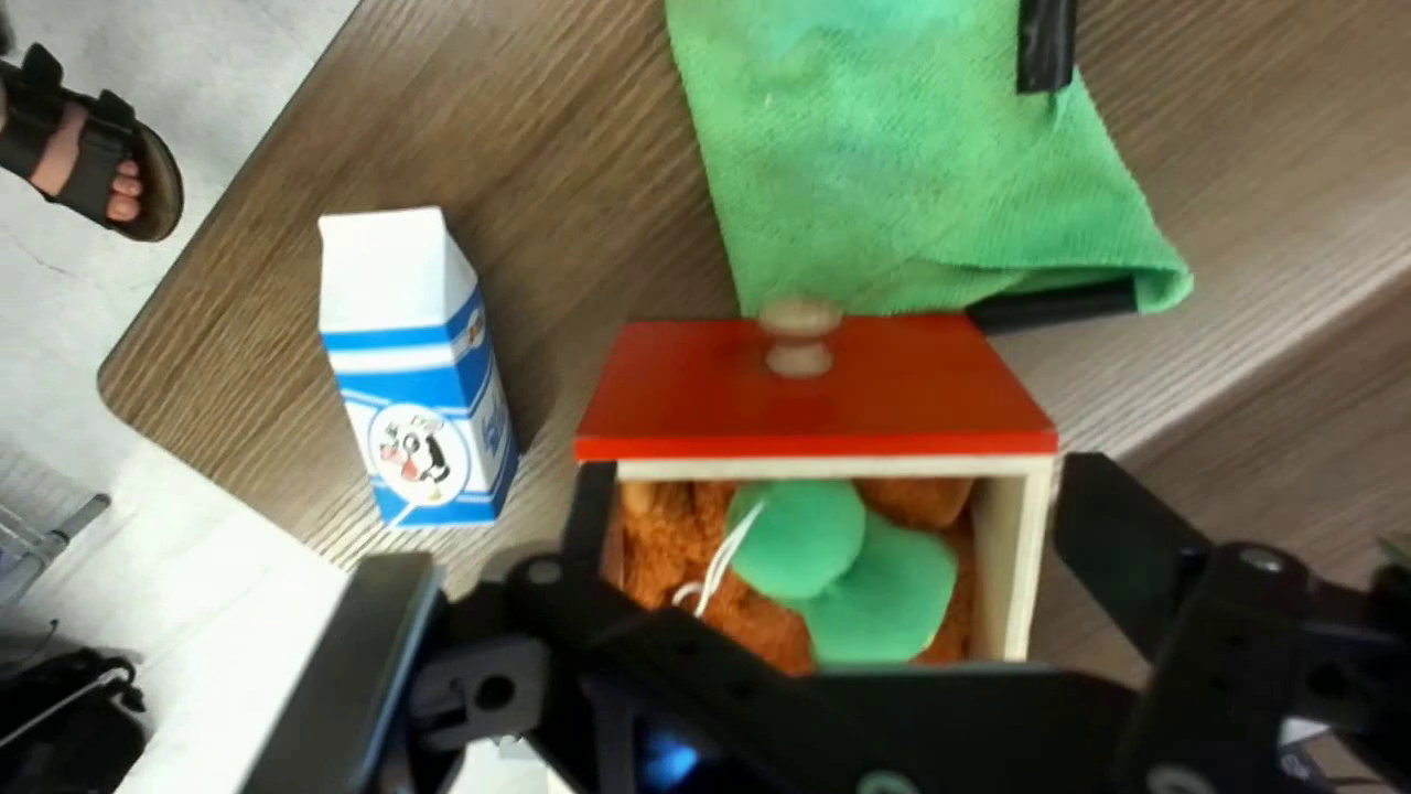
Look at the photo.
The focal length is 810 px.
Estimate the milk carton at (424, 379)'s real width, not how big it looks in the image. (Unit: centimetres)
4.8 cm
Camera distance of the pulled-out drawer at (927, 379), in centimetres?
21.7 cm
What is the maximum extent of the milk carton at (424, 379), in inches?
4.1 in
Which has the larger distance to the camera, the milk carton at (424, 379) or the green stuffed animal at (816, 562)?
the milk carton
